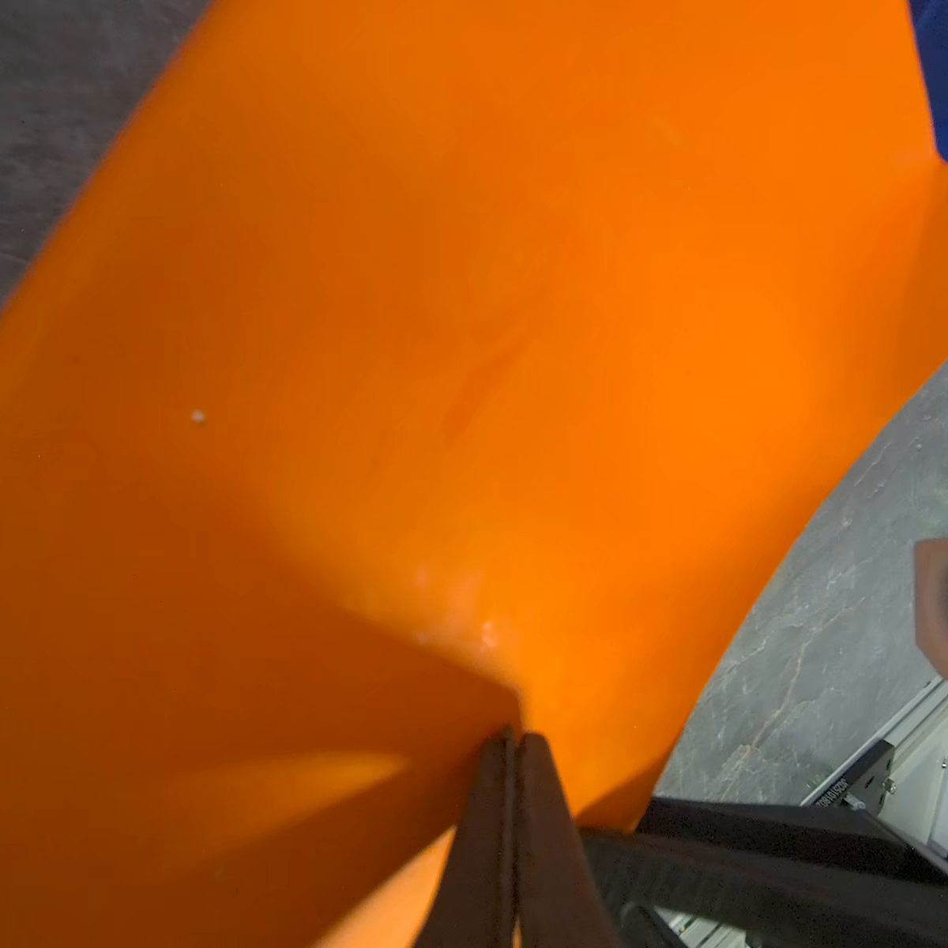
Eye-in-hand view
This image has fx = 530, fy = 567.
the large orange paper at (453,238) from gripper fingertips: 8.2 cm
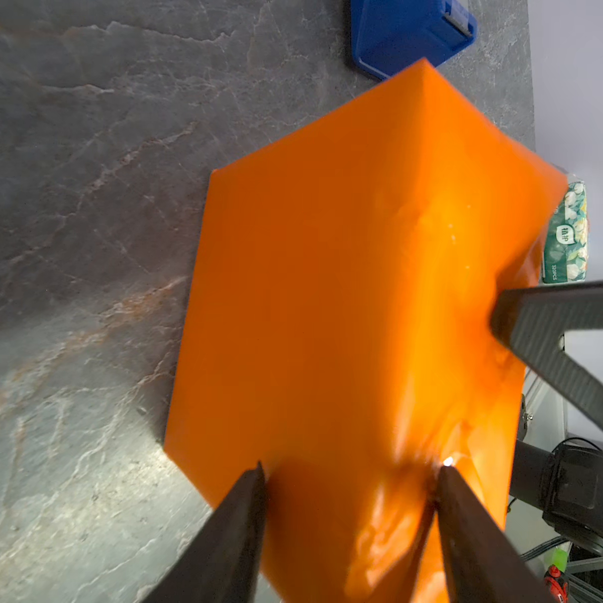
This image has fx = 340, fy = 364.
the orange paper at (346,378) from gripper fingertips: 3.3 cm
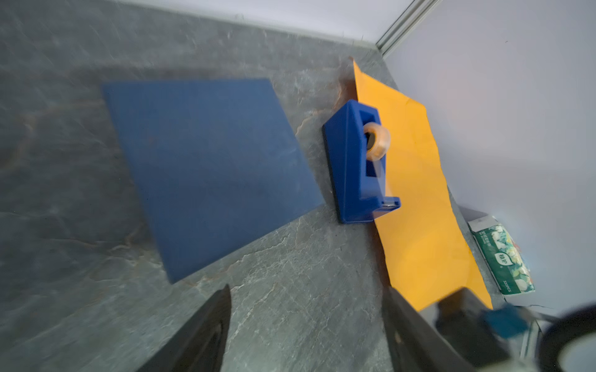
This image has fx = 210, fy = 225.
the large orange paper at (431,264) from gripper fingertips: 36.9 cm
